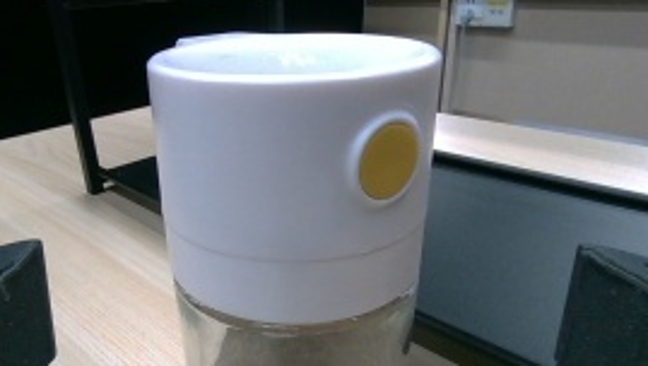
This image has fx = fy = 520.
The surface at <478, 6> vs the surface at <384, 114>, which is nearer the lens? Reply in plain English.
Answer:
The surface at <384, 114> is closer.
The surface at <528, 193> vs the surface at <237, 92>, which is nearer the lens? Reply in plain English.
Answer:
The surface at <237, 92> is closer.
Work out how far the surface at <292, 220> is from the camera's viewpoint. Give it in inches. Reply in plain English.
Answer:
It's roughly 3.6in from the lens.
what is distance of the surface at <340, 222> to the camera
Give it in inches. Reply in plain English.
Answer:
Approximately 3.7in.
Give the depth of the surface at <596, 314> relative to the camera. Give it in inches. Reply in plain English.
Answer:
Maybe 3.4in.
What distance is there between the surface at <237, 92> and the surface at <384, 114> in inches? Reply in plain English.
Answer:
I get 1.0in.
